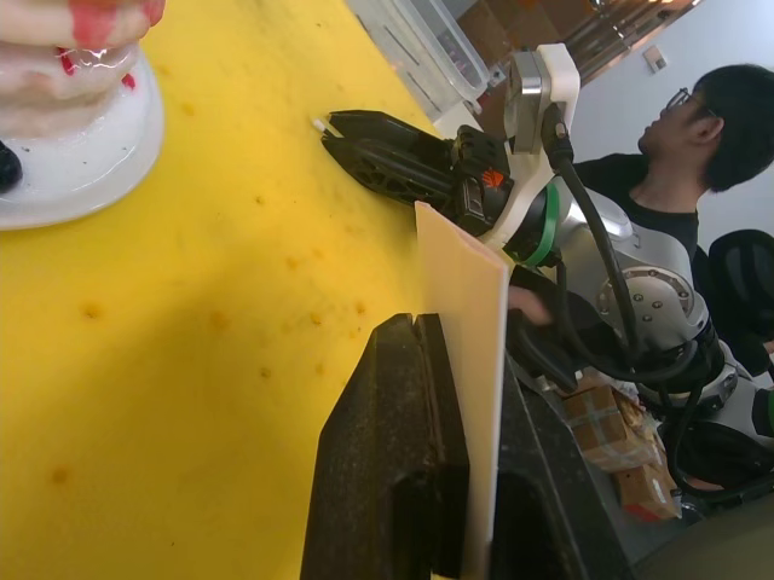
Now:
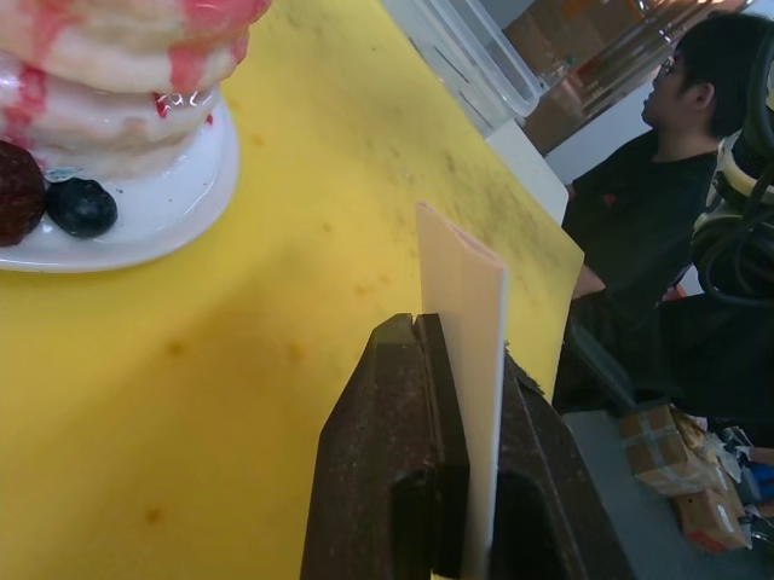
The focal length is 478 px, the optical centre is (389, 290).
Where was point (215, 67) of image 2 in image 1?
[126, 25]
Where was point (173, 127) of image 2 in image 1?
[83, 86]
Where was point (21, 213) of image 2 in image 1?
out of view
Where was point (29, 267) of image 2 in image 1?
out of view
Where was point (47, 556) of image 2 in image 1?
out of view
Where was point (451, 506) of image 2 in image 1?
on the gripper
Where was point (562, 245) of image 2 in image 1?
hidden
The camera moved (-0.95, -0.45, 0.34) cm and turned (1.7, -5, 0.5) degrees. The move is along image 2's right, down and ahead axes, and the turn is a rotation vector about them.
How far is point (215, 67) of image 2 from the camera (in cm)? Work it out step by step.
In image 1: (126, 25)
Lens distortion: small
Corrected for the turn = (126, 25) rotated by (-1.7, 5, -0.5) degrees = (179, 56)
Disparity in x = 179 - 215 = -36 px
Pixels from centre = 179 - 389 = -210 px
Depth = (focal length · move right - pixels from centre · move ahead) / disparity = (478 · (-0.95) - (-210) · 0.34) / (-36) = (-454.1 - (-71.4)) / (-36) = -382.7 / (-36) = 10.6 cm
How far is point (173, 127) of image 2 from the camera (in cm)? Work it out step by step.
In image 1: (83, 86)
Lens distortion: small
Corrected for the turn = (83, 86) rotated by (-1.7, 5, -0.5) degrees = (140, 114)
Disparity in x = 140 - 173 = -33 px
Pixels from centre = 140 - 389 = -249 px
Depth = (focal length · move right - pixels from centre · move ahead) / disparity = (478 · (-0.95) - (-249) · 0.34) / (-33) = (-454.1 - (-84.66)) / (-33) = -369.44 / (-33) = 11.2 cm
